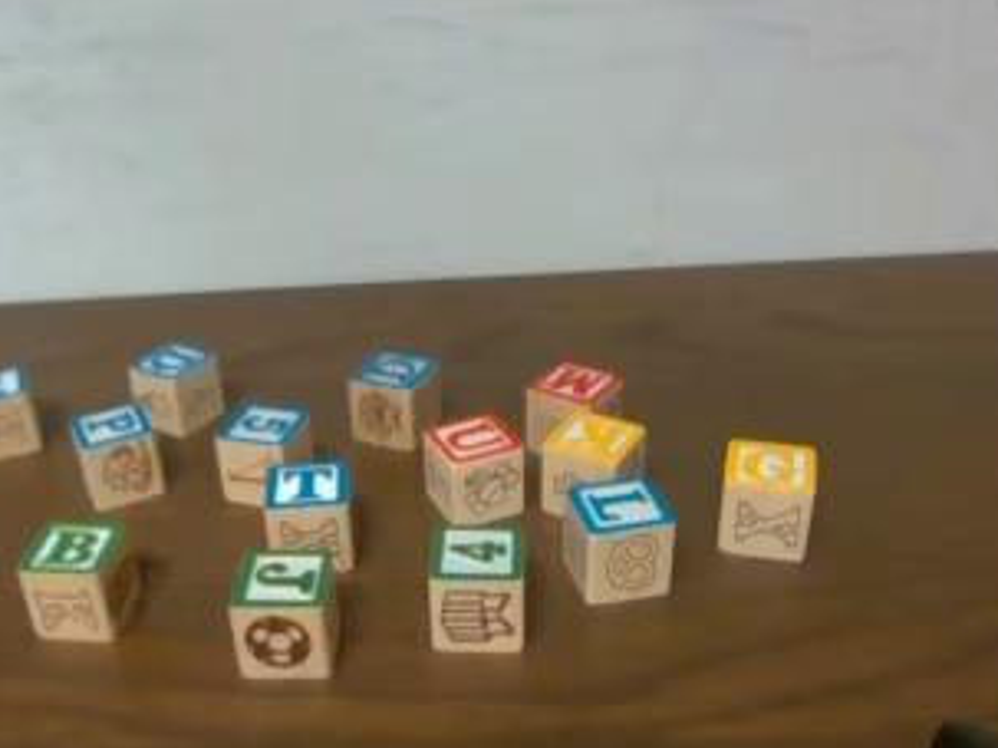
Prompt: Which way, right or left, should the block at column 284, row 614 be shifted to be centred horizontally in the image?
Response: Right.

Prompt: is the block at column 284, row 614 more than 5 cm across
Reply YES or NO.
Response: NO.

